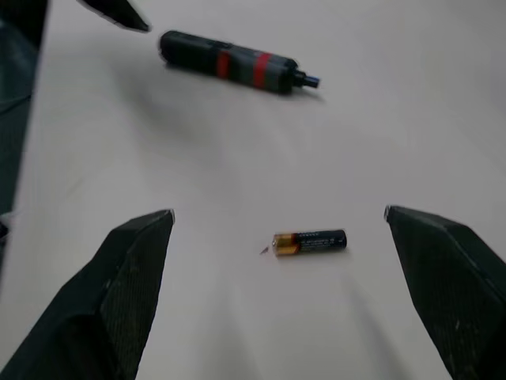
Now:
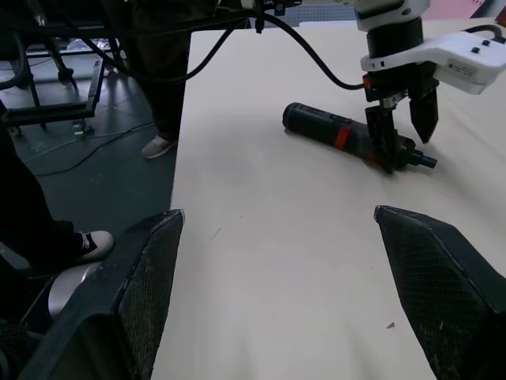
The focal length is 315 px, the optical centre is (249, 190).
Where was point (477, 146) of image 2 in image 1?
[365, 63]
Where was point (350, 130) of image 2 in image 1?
[230, 55]
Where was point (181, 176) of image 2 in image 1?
[38, 128]
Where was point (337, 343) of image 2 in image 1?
[211, 280]
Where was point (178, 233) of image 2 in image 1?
on the gripper
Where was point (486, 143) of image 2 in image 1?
[373, 60]
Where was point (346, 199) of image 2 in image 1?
[228, 130]
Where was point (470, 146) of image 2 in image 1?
[357, 64]
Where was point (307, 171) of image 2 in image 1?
[187, 106]
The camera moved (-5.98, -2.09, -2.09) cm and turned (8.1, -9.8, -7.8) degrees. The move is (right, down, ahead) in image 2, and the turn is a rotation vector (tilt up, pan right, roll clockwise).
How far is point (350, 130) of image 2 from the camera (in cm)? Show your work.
Same point in image 1: (230, 55)
Lens distortion: small
Corrected for the turn = (230, 55) rotated by (-8.1, 9.8, 7.8) degrees = (298, 106)
Disparity in x = 298 − 350 = -52 px
Pixels from centre = 298 − 249 = 49 px
Depth = (focal length × move right − pixels from centre × move ahead) ÷ disparity = (315 × (-5.98) − 49 × (-2.09)) ÷ (-52) = (-1883.7 − (-102.41)) ÷ (-52) = -1781.29 ÷ (-52) = 34.3 cm
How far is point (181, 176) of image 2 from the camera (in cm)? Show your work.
Same point in image 1: (38, 128)
Lens distortion: small
Corrected for the turn = (38, 128) rotated by (-8.1, 9.8, 7.8) degrees = (118, 155)
Disparity in x = 118 − 181 = -63 px
Pixels from centre = 118 − 249 = -131 px
Depth = (focal length × move right − pixels from centre × move ahead) ÷ disparity = (315 × (-5.98) − (-131) × (-2.09)) ÷ (-63) = (-1883.7 − 273.79) ÷ (-63) = -2157.49 ÷ (-63) = 34.2 cm
